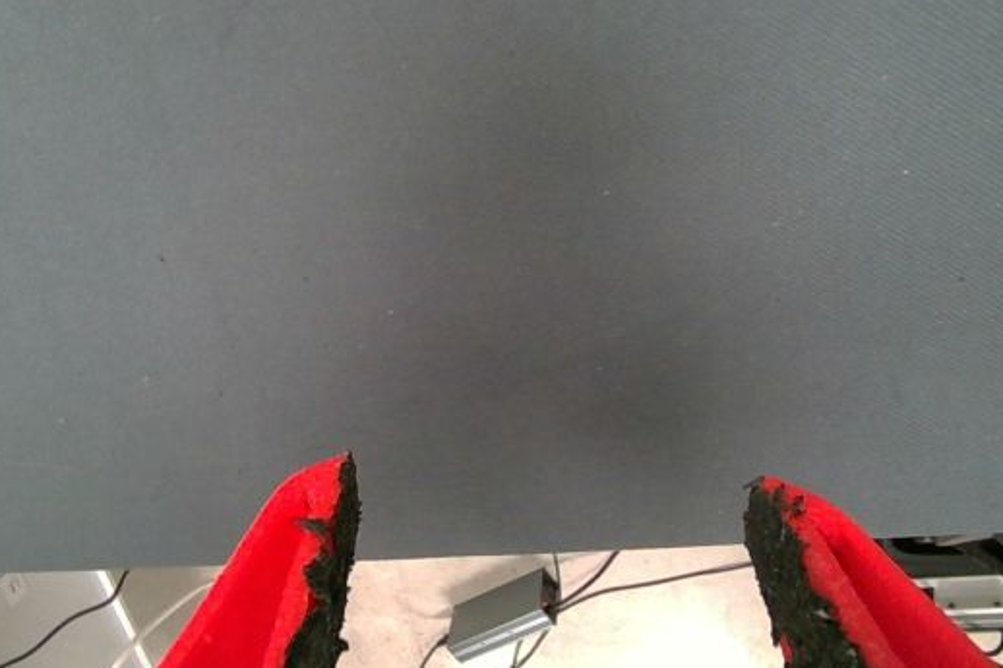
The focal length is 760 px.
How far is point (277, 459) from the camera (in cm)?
22.6
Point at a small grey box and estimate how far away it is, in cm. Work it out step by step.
Position in the image: (512, 612)
Opposite edges: (448, 637), (556, 594)
Span in pixels = sqrt((556 - 448)^2 + (637 - 594)^2) = 116 px
Real span ≈ 23.4 cm
Distance from the camera = focal length * real span / span in pixels = 760 * 23.4 / 116 = 153.3 cm
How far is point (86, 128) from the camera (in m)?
0.19
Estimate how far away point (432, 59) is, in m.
0.17
